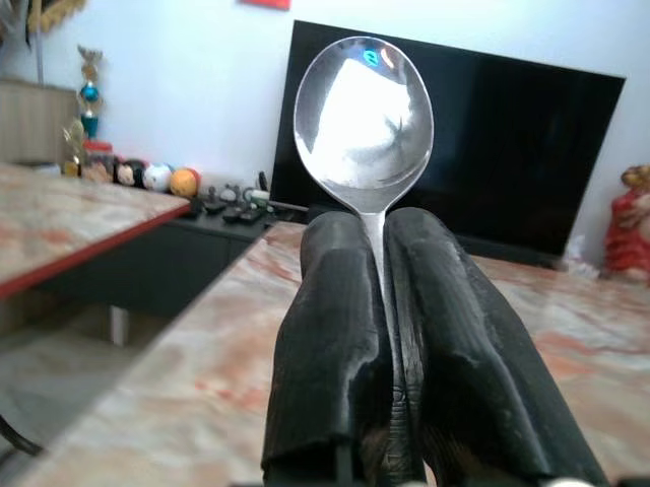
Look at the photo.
pixel x=112, y=430 or pixel x=270, y=300 nearer to camera
Between pixel x=112, y=430 and pixel x=270, y=300, the lens is nearest to pixel x=112, y=430.
Say which is nearer to the lens: pixel x=630, y=198 or pixel x=255, y=374.
Comparing pixel x=630, y=198 with pixel x=255, y=374, the nearer to the camera is pixel x=255, y=374.
Give me the depth of pixel x=181, y=416.
Pixel x=181, y=416 lies at roughly 286 mm from the camera.
Distance of pixel x=424, y=436 from the lens?
The camera depth at pixel x=424, y=436 is 70 mm.
